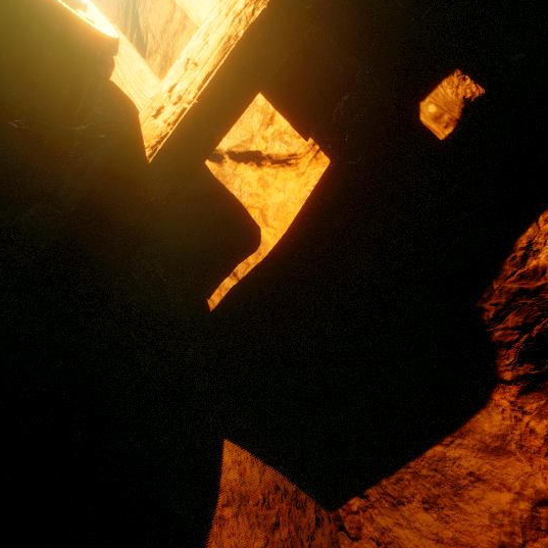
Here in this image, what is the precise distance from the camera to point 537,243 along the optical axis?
1.21 m

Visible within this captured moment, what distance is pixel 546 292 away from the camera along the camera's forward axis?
124 cm

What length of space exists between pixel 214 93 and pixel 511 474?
195 cm

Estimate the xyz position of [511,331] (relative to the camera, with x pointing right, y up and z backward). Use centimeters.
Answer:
(94, -23, -135)

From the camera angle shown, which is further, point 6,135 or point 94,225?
point 94,225

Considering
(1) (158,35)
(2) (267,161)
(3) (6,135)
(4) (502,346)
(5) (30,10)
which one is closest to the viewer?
(5) (30,10)

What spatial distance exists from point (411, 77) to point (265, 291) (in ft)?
3.88

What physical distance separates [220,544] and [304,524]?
0.57m

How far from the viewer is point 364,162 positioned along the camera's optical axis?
4.92 feet

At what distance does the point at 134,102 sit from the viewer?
1.59 m

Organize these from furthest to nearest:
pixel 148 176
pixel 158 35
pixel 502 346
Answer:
pixel 158 35
pixel 502 346
pixel 148 176

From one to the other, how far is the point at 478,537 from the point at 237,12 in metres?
2.24

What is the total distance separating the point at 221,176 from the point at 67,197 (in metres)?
0.92

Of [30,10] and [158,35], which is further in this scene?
[158,35]

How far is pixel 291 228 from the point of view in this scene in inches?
72.4

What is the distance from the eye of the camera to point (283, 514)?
64.3 inches

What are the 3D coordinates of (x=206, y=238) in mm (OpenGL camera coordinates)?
(-477, 247, -2277)

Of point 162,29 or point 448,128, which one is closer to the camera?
point 448,128

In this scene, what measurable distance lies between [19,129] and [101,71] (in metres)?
0.33

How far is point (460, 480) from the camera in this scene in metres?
1.53

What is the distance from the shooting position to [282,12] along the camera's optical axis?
1.07 meters

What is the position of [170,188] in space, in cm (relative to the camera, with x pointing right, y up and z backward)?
(-43, 35, -135)

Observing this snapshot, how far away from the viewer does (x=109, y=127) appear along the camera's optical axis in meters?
1.65
